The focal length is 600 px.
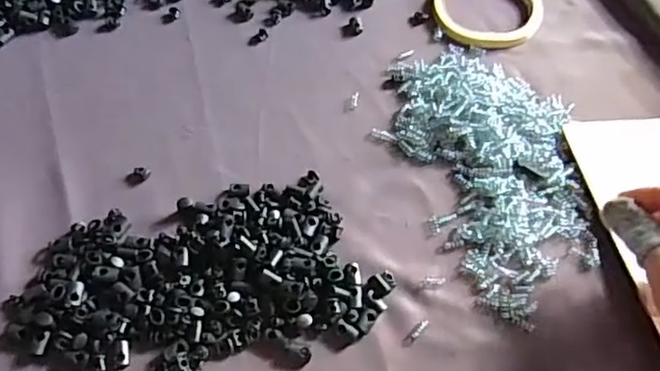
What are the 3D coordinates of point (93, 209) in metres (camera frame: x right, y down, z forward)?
(-0.162, 0.017, 0.395)

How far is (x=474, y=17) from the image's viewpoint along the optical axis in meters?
0.533

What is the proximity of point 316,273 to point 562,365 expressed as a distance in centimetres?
15.9

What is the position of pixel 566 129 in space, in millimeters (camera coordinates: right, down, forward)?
(185, -45, 492)

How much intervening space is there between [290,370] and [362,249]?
93 mm

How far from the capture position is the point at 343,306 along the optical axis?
377 millimetres

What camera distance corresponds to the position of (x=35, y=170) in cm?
40.4

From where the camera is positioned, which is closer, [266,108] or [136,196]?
[136,196]

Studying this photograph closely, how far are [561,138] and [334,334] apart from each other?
0.235 metres

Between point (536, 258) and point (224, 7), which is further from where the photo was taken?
point (224, 7)

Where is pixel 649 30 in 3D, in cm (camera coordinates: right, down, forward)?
(27.8, -13.6, 54.6)

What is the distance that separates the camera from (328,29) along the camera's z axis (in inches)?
20.11

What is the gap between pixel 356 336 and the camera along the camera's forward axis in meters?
0.373

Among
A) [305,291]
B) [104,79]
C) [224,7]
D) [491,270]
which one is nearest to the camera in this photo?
[305,291]

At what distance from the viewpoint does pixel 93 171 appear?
0.411 m

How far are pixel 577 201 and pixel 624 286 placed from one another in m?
0.065

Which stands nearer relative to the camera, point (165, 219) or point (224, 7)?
point (165, 219)

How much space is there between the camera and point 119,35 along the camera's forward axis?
0.479 meters

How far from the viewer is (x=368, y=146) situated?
0.453 meters

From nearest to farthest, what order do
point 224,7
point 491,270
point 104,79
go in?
point 491,270 → point 104,79 → point 224,7

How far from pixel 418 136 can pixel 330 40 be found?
12.0 centimetres

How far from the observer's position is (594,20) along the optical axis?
1.833 feet

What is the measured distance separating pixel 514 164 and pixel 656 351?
0.146m
